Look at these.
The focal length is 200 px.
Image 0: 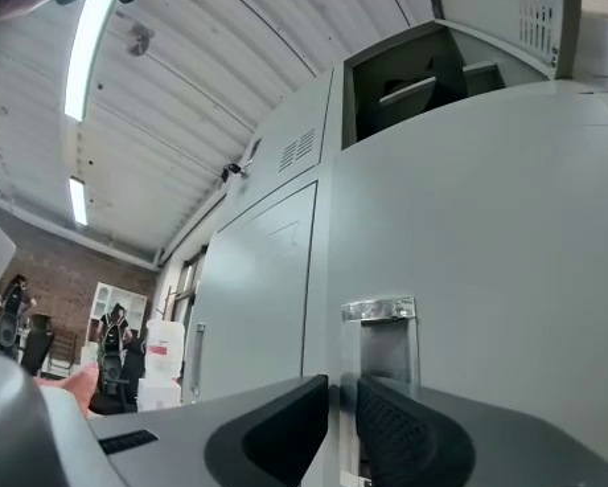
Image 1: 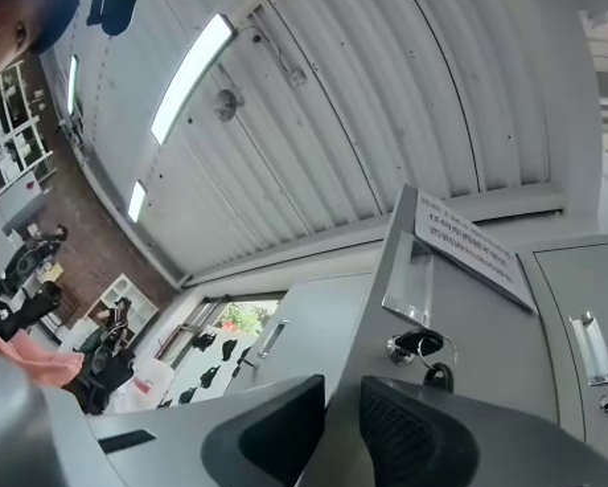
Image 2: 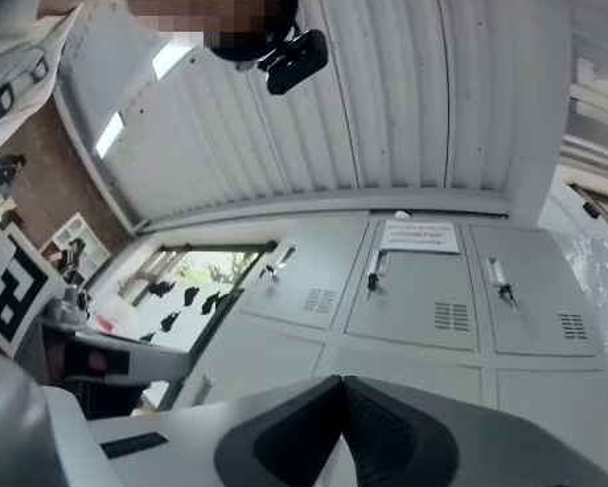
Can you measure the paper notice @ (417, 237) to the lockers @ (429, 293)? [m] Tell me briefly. My estimate is 0.207 meters.
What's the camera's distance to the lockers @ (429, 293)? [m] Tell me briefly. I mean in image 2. It's 0.361 meters away.
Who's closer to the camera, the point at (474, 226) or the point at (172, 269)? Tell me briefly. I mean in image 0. The point at (474, 226) is closer to the camera.
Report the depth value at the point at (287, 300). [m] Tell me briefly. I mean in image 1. The depth is 0.554 meters.
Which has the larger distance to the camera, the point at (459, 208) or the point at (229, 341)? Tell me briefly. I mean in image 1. My answer is the point at (229, 341).
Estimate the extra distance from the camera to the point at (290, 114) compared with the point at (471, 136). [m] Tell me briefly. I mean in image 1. Something like 0.502 meters.
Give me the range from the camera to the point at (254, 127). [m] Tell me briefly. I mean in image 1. Roughly 1.589 meters from the viewpoint.
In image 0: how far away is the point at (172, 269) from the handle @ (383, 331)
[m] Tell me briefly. Looks like 3.966 meters.
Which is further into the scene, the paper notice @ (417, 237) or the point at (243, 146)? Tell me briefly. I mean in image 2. The point at (243, 146), I'd say.
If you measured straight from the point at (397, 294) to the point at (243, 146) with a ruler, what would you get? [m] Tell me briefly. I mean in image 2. ~2.035 meters
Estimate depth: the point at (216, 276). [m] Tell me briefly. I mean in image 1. It's about 3.026 meters away.
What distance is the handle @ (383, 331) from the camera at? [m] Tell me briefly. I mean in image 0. It's about 0.104 meters away.
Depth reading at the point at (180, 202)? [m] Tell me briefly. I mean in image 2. Around 2.860 meters.
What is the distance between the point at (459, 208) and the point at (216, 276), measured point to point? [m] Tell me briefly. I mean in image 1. It comes to 3.145 meters.
